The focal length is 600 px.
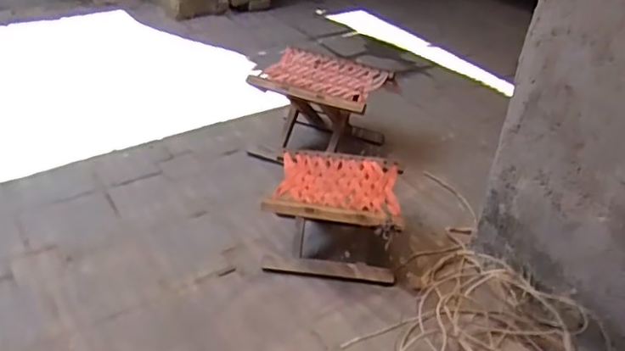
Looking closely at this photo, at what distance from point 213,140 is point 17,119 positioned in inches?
33.50

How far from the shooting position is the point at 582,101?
1028 millimetres

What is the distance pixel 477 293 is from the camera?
1.262m

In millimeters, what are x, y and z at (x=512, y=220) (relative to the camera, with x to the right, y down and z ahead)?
(418, 93, 1247)

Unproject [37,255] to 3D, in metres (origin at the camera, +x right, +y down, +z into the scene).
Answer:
(-0.596, 0.174, 1.293)

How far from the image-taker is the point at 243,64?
2248mm

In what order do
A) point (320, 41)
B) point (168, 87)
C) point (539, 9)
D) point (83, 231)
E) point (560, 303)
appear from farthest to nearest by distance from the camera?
point (320, 41)
point (168, 87)
point (83, 231)
point (560, 303)
point (539, 9)

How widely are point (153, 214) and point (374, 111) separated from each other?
31.93 inches

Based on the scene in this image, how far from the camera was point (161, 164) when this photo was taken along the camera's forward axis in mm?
1638

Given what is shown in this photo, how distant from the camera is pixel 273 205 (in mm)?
1188

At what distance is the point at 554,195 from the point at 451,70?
4.331 ft

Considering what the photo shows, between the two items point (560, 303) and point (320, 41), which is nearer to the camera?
point (560, 303)

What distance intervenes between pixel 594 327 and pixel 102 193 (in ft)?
3.740

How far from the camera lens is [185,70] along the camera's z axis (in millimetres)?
2267

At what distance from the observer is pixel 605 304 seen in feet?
3.694

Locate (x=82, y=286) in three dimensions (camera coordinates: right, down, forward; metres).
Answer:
(-0.471, 0.229, 1.222)

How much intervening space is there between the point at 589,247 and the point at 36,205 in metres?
1.215

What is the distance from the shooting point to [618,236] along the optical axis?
1.049m

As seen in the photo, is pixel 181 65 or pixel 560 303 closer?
pixel 560 303

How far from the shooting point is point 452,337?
1169 mm

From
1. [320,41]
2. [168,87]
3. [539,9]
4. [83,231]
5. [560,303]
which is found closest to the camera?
[539,9]

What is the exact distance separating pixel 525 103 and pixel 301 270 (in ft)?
1.868

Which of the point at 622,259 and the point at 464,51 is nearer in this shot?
the point at 622,259
